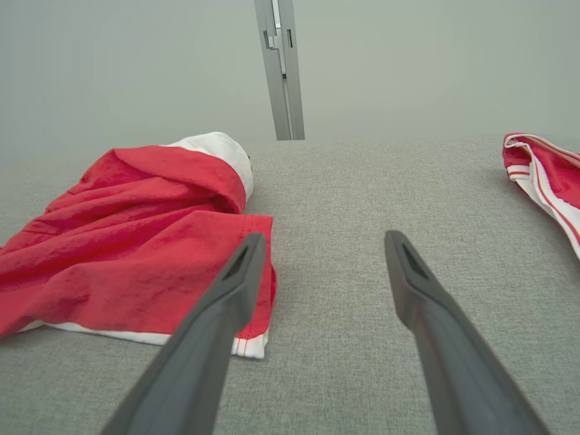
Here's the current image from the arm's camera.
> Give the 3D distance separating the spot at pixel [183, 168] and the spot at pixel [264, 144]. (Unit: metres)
0.221 m
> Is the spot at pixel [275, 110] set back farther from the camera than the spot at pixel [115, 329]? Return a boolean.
true
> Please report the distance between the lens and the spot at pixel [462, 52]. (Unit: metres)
0.612 m
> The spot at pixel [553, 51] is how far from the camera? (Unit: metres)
0.575 m
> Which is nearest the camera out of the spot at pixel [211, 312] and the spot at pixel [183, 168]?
the spot at pixel [211, 312]
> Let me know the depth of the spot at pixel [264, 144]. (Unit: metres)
0.456 m
